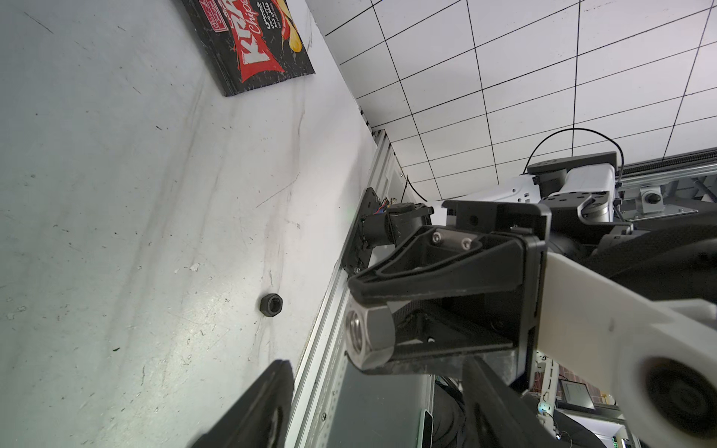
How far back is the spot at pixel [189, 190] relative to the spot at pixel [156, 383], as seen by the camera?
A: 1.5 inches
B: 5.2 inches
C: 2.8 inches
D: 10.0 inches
A

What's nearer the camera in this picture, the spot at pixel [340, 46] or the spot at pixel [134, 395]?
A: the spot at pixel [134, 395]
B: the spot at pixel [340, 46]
A

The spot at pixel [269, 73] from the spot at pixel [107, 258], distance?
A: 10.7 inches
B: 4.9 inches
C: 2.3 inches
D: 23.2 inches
A

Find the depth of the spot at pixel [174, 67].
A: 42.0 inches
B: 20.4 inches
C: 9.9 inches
C

